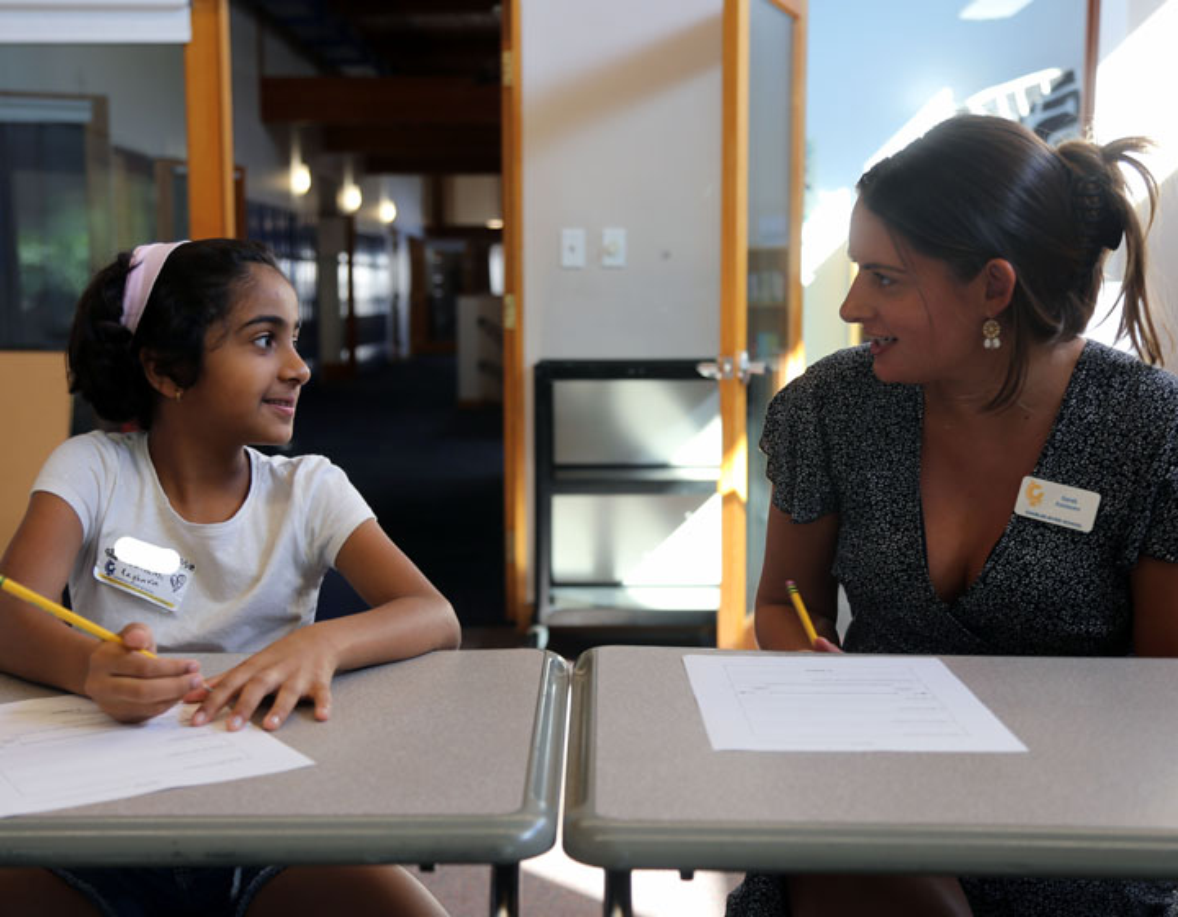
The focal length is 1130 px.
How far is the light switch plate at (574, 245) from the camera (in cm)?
386.1
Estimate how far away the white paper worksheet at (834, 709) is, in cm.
103.8
